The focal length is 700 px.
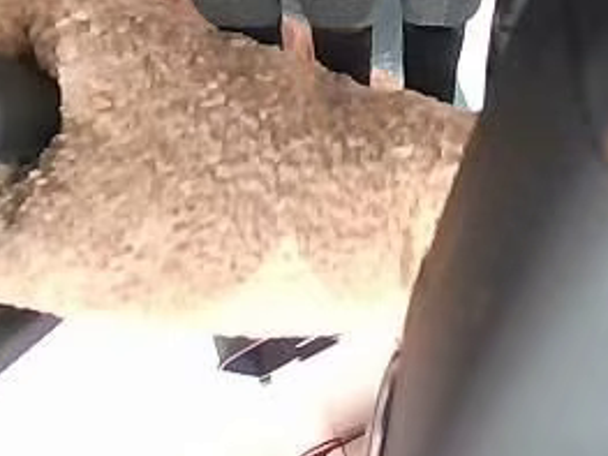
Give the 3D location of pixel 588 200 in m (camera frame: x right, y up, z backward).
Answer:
(0.025, 0.002, -0.060)

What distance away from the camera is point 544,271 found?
6.6cm

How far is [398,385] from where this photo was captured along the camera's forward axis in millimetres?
95

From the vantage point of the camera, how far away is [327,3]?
127mm

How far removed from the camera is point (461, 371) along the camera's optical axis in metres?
0.079

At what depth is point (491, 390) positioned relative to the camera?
76mm

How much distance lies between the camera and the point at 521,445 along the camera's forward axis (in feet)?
0.249

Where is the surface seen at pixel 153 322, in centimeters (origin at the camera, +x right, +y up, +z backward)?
(-3.3, -2.1, -16.2)

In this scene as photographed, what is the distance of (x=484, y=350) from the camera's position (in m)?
0.075

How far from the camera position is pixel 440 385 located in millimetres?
83

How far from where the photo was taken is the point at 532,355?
0.229ft

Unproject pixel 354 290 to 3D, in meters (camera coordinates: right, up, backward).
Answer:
(0.011, -0.013, -0.149)
